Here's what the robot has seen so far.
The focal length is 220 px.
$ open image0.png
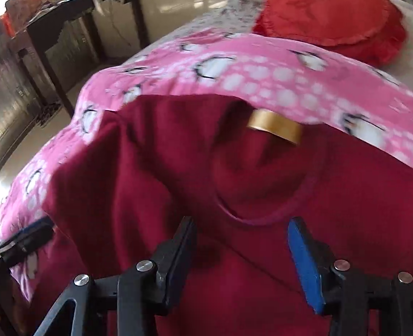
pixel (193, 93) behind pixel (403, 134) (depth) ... 3 in
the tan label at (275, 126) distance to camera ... 7 in
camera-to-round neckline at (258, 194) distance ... 7 in
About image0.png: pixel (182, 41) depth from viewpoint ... 18 in
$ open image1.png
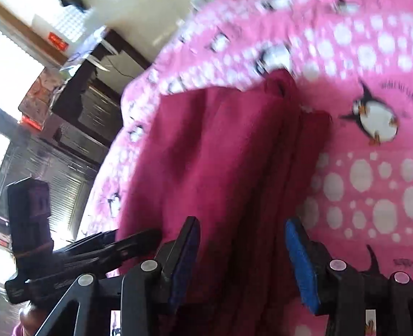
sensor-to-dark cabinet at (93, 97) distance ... 87 in
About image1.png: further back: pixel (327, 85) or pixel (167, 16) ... pixel (167, 16)
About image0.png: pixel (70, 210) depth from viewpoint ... 7 in
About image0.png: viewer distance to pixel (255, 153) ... 7 in
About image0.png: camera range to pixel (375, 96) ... 8 in
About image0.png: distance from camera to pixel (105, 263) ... 7 in
